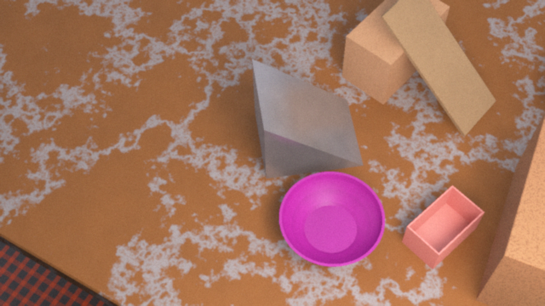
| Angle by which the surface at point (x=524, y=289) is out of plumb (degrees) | 0 |
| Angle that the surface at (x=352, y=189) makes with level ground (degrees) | 51 |
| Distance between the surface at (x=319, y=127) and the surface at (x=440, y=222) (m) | 0.16 |
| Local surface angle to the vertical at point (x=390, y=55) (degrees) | 90 |
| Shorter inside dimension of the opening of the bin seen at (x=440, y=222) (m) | 0.04 |
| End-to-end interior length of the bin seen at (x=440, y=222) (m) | 0.07 |
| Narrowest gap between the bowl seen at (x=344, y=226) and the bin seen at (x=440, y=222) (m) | 0.02 |
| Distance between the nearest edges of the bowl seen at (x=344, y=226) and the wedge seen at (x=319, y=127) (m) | 0.02 |
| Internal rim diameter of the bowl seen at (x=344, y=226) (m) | 0.10 |
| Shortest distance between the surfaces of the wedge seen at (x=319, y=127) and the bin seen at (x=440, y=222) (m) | 0.09 |
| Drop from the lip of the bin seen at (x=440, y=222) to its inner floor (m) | 0.04 |
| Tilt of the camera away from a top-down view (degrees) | 31 |
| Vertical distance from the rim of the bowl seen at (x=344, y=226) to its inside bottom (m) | 0.03 |
